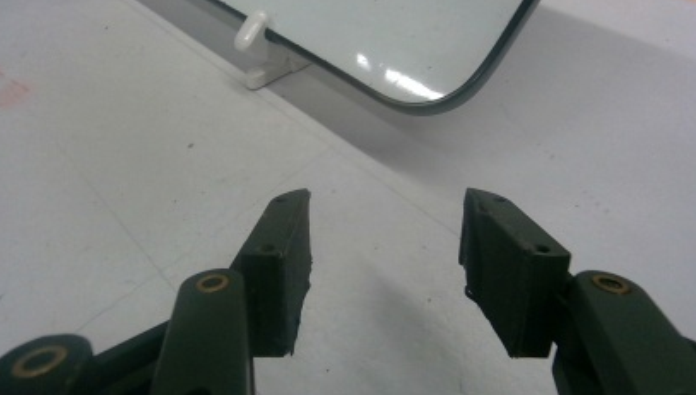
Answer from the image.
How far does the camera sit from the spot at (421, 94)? approximately 6.0 in
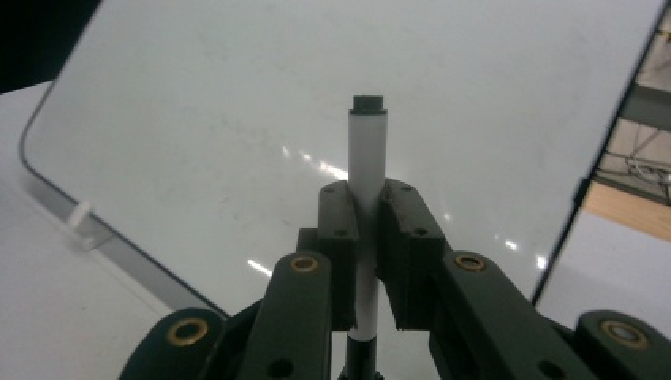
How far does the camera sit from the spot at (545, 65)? approximately 7.1 in
